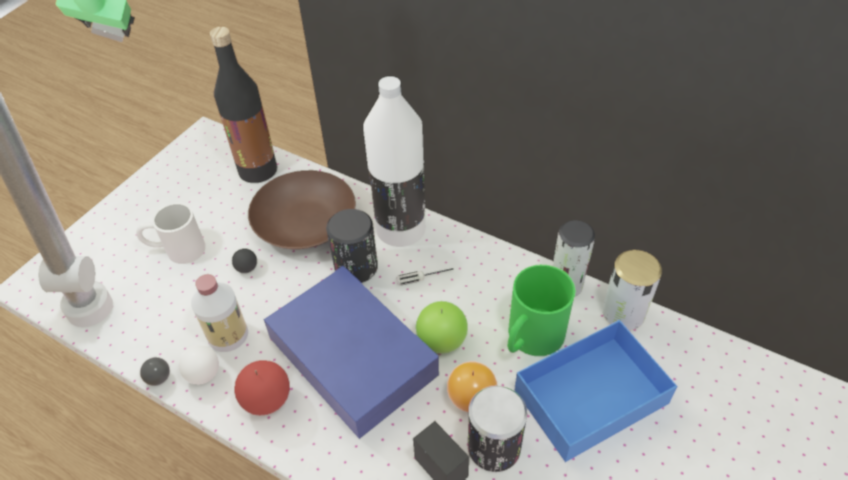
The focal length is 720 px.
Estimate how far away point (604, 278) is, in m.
1.72
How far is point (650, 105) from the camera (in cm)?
132.3
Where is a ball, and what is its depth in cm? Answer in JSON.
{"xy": [154, 371], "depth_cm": 103.9}
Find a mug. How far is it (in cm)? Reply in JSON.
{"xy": [179, 240], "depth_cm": 117.7}
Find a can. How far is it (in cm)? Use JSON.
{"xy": [353, 243], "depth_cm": 110.0}
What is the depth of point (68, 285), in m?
1.07
